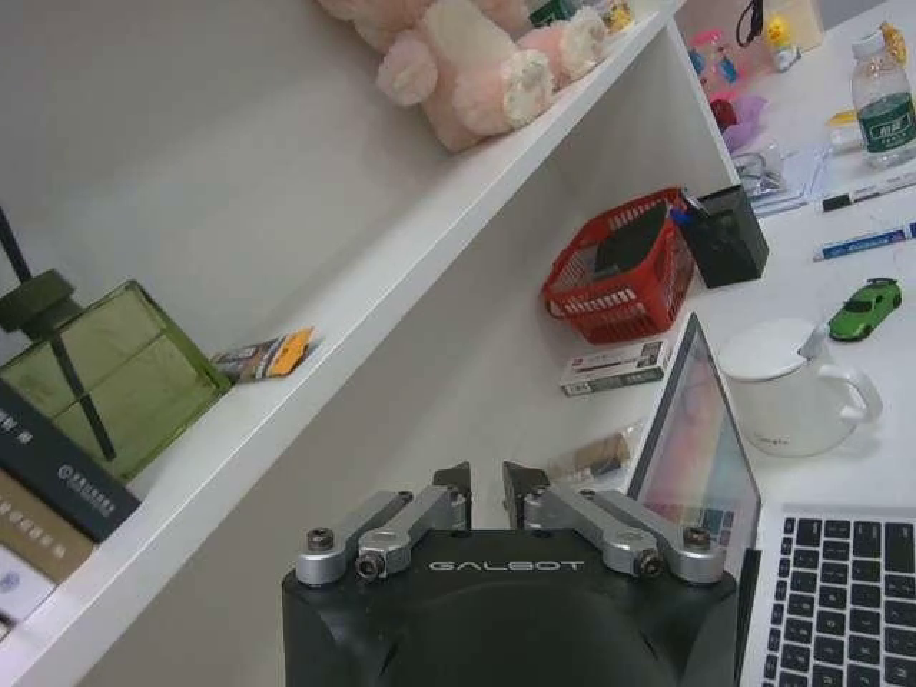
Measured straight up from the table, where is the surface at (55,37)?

0.611 metres

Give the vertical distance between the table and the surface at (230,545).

0.220 metres

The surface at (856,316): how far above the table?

0.016 metres

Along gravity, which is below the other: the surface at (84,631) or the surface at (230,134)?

the surface at (84,631)

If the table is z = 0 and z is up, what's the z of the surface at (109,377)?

0.395 metres

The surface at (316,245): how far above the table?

0.363 metres

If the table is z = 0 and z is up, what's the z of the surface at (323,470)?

0.196 metres

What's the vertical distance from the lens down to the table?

0.418 metres

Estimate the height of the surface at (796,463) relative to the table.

0.000 metres

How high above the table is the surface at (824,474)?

0.000 metres

